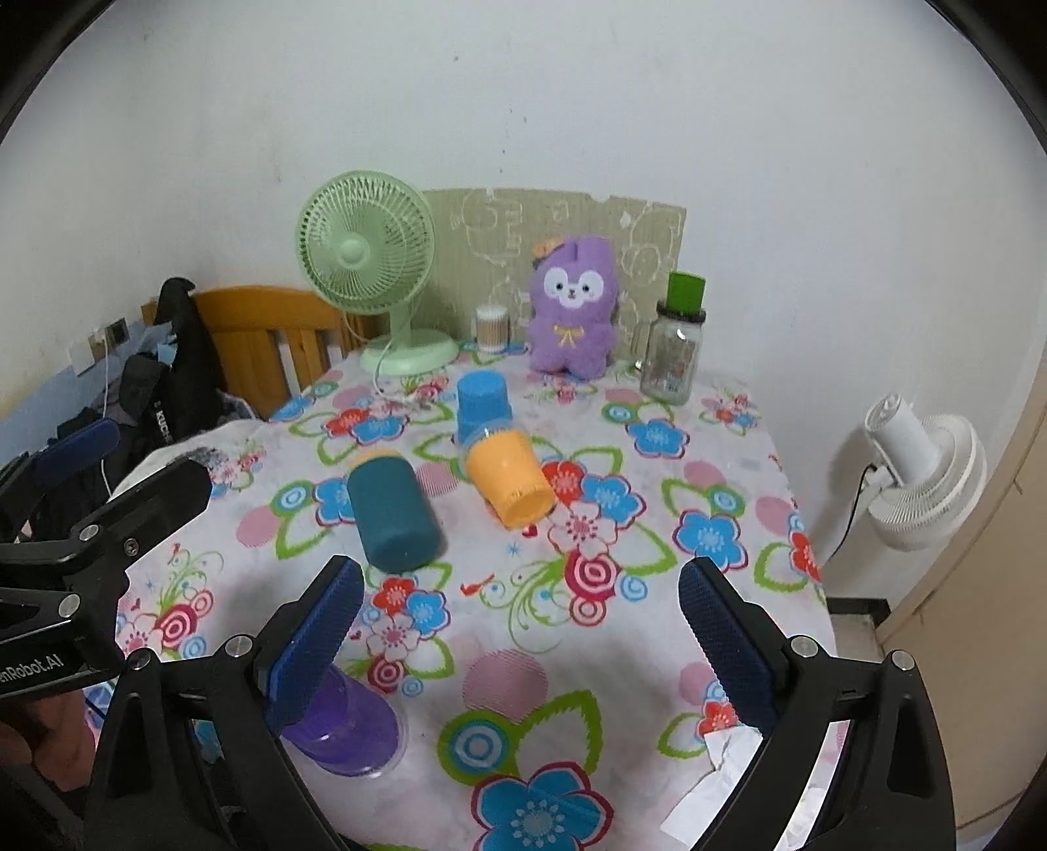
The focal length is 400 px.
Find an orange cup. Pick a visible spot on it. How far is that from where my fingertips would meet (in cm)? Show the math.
Where the fingertips would meet: pixel (523, 559), depth ≈ 12.9 cm
Orange cup: pixel (503, 468), depth ≈ 35.5 cm
Forward = object depth − fingertip depth = 35.5 − 12.9 = 22.6 cm
Right of the fingertips ≈ -1.6 cm
Down from the fingertips ≈ -1.9 cm
Distance = √(forward² + right² + down²) = √(22.6² + (-1.6)² + (-1.9)²) = 22.7 cm
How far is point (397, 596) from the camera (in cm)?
30.4
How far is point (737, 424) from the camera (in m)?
0.53
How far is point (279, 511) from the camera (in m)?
0.37
